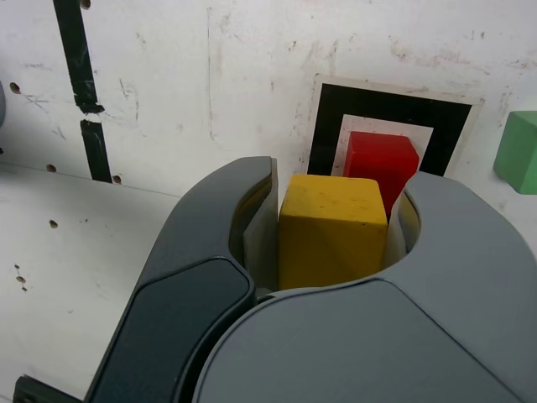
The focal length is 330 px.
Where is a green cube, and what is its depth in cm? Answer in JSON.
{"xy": [515, 164], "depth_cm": 20.0}
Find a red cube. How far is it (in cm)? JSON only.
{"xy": [387, 159], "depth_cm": 19.6}
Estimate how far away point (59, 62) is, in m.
0.245
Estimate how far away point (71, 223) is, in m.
0.328
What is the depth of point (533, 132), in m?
0.184
